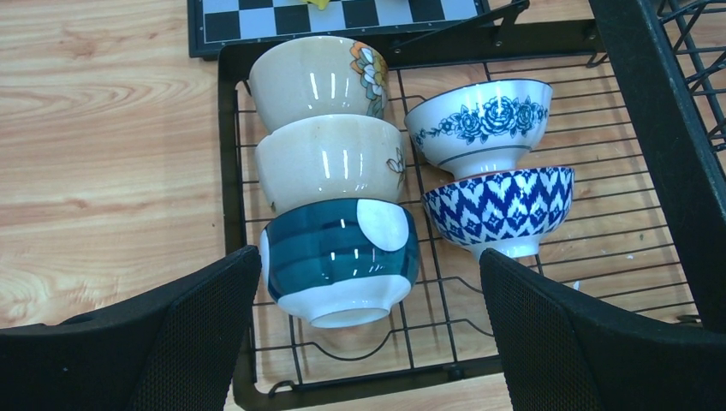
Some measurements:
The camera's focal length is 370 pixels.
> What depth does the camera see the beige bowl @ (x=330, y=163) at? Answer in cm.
23.8 cm.
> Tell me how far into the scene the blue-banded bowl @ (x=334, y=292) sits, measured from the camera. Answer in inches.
8.7 in.
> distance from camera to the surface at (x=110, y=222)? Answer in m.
0.337 m.
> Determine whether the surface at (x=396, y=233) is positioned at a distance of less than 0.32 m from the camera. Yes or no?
Yes.
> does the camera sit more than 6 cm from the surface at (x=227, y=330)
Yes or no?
Yes.
